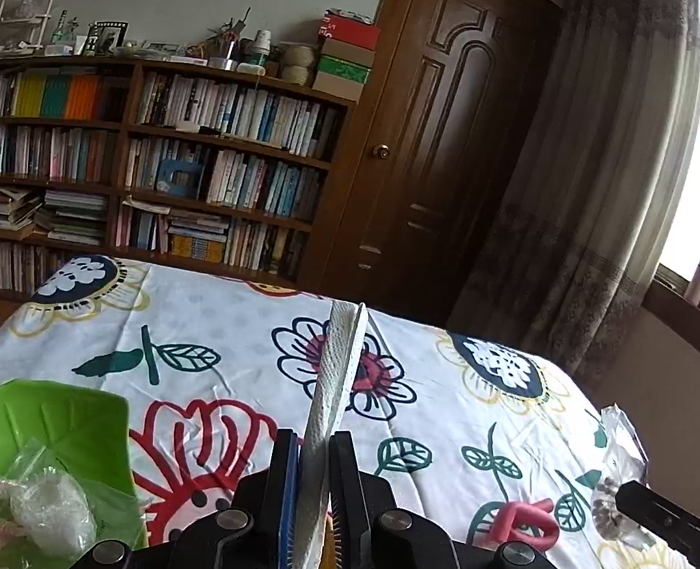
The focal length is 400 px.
Operator: What is the distance between the camera and the spot at pixel (136, 458) in cm?
Robot: 21.3 centimeters
Operator: How far is the spot at pixel (574, 97) away from the spot at pixel (641, 392) in cm?
Robot: 118.7 centimeters
Operator: How much distance lies between the spot at pixel (635, 483) and the spot at pixel (290, 38), point to point in cm?
Robot: 169.0 centimeters
Operator: What distance separates the spot at pixel (574, 97) from the camera in cm?
Robot: 138.0 centimeters
Operator: What's the length of the vector from the spot at pixel (99, 400) to the spot at pixel (136, 458) in cm?
Robot: 4.7 centimeters
Operator: Say which is more distant from the camera: the spot at pixel (99, 400) or the spot at pixel (544, 346).
Robot: The spot at pixel (544, 346)
Operator: Need depth of the spot at pixel (290, 38) from the camera. Answer in cm.
Robot: 138.4 centimeters
